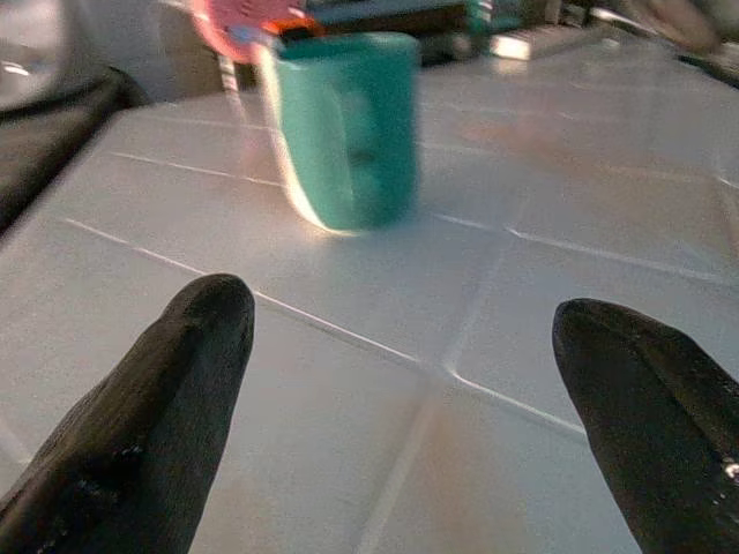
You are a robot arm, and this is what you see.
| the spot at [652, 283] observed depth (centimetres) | 20 |
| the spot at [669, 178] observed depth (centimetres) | 28 |
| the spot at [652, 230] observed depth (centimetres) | 23 |
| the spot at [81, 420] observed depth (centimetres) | 6 |
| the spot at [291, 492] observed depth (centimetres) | 14 |
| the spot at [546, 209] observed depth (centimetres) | 26 |
